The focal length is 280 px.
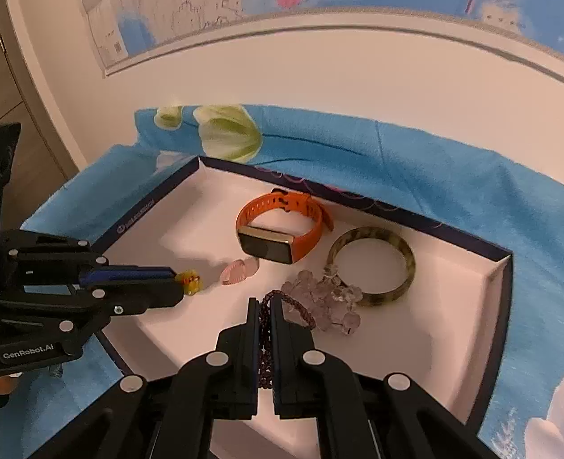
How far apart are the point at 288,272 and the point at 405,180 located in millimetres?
140

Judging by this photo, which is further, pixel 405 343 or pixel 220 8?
pixel 220 8

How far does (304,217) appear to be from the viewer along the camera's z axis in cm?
22.4

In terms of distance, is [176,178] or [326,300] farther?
[176,178]

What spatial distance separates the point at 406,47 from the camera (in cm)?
17.6

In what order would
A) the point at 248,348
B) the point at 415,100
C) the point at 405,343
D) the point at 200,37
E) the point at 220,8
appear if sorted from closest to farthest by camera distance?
the point at 248,348 < the point at 405,343 < the point at 415,100 < the point at 220,8 < the point at 200,37

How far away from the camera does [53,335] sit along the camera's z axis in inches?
3.06

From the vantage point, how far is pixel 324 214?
0.203m

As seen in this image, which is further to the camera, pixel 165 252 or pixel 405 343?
pixel 165 252

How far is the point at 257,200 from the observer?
0.225m

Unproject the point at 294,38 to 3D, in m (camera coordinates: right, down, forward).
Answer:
(0.016, -0.191, 0.227)

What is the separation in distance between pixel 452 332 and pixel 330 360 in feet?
0.366

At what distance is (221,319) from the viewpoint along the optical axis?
171 mm

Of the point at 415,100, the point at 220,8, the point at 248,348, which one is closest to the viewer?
the point at 248,348

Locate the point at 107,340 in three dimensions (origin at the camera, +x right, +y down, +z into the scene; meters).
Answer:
(-0.113, 0.072, 0.142)

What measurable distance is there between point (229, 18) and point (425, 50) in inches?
8.33

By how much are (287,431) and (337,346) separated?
0.186ft

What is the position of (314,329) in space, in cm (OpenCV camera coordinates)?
(2.0, 6.0, 15.7)

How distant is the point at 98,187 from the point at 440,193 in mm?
434

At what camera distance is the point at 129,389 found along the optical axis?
58mm

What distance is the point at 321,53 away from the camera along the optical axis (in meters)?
0.226

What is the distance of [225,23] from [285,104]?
12.6 cm

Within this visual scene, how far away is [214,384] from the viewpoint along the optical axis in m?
0.069
